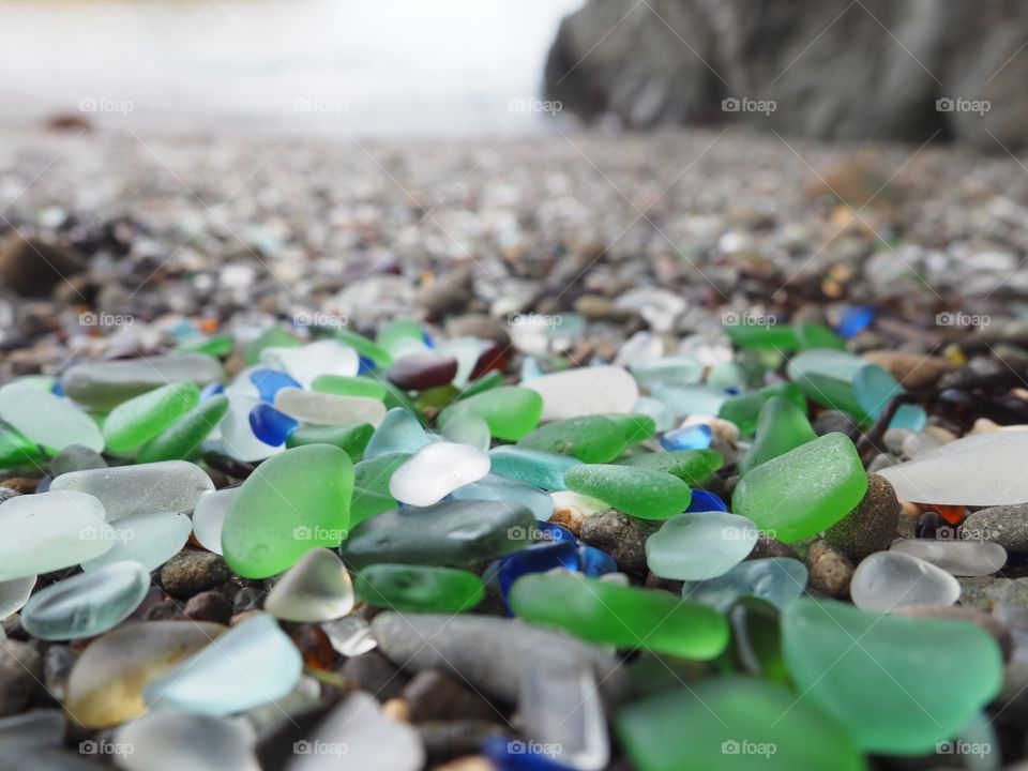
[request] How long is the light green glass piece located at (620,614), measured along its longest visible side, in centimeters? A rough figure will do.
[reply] 2 centimetres
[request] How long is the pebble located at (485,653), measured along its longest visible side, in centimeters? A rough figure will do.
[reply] 3 centimetres
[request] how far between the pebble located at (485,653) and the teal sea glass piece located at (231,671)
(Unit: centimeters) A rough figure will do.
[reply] 3 centimetres
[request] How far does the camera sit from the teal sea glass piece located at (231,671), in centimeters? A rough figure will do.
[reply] 12 centimetres
